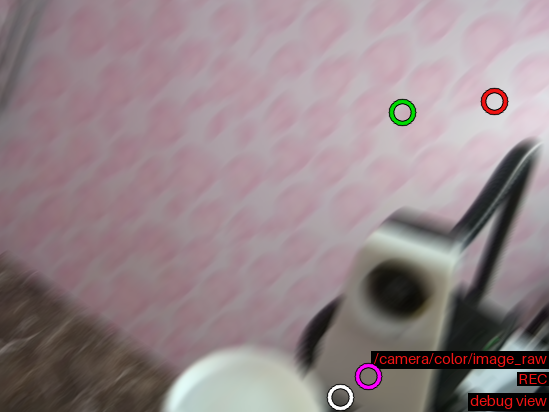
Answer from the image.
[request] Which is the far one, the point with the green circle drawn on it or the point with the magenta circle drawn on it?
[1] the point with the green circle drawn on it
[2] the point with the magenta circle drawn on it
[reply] [1] the point with the green circle drawn on it
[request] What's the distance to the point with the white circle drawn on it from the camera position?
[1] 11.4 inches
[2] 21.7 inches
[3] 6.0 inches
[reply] [3] 6.0 inches
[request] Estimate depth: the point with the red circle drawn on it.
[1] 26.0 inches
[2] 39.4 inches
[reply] [1] 26.0 inches
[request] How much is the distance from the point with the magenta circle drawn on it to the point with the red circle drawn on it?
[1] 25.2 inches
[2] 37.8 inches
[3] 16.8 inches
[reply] [1] 25.2 inches
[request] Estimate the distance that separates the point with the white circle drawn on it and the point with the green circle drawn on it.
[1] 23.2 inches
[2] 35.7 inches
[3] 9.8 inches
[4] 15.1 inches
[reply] [1] 23.2 inches
